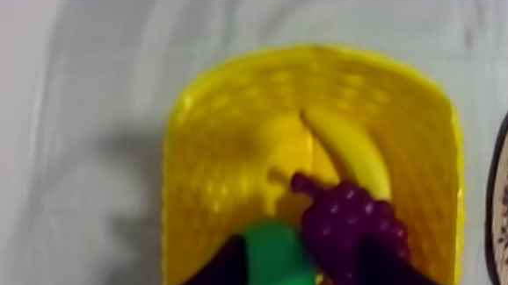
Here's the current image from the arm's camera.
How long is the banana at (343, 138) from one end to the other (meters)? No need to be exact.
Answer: It's 0.10 meters long.
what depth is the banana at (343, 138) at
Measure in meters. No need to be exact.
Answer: That's 0.29 meters.
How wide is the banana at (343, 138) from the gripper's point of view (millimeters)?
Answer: Just about 31 millimeters.
